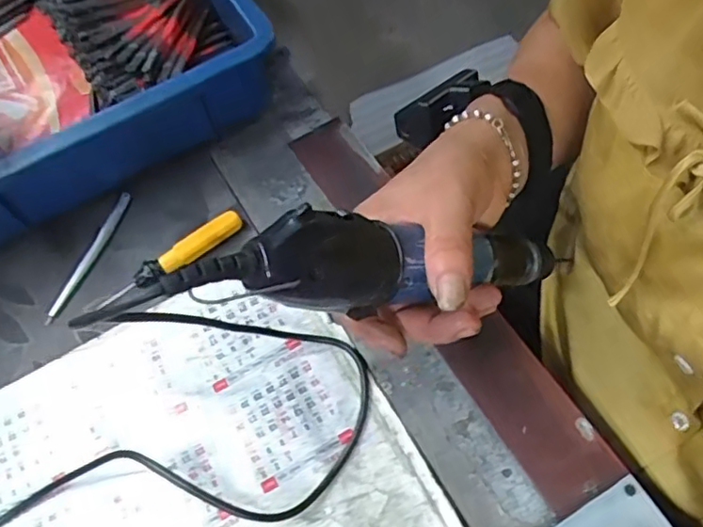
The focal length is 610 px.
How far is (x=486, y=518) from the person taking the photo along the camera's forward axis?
0.35 meters

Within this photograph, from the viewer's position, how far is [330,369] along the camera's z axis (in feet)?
1.31

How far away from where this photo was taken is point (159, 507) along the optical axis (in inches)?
14.69

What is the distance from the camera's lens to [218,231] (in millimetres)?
442

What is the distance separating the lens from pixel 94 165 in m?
0.44

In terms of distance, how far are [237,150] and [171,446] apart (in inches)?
9.12

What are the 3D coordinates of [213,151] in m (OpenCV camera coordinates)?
(-0.109, -0.089, 0.492)

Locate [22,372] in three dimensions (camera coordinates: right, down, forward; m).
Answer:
(-0.219, 0.073, 0.423)

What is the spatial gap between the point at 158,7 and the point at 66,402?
0.29m

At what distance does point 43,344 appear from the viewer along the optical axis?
1.409 ft

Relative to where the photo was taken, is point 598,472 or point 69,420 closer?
point 598,472

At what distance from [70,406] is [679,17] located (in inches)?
16.03

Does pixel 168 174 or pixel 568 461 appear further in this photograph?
pixel 168 174

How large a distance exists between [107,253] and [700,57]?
1.285 feet

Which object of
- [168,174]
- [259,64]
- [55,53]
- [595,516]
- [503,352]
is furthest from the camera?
[55,53]

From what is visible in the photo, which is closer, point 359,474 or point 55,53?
point 359,474

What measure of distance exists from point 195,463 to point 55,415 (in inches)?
3.94

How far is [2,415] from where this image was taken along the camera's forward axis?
1.344 ft

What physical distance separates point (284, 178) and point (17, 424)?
244 millimetres

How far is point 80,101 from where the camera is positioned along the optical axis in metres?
0.53

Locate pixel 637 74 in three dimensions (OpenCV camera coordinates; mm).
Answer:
(135, -89, 283)

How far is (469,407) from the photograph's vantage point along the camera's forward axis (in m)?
0.38

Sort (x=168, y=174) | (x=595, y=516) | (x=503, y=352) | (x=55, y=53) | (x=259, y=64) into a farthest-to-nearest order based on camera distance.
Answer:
(x=55, y=53) → (x=168, y=174) → (x=259, y=64) → (x=503, y=352) → (x=595, y=516)
